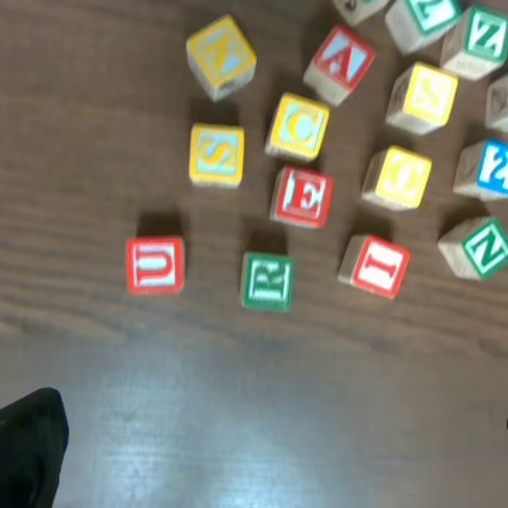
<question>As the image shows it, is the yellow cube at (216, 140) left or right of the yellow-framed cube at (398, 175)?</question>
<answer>Left</answer>
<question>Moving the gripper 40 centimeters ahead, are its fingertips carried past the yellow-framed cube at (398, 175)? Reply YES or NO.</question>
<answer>YES</answer>
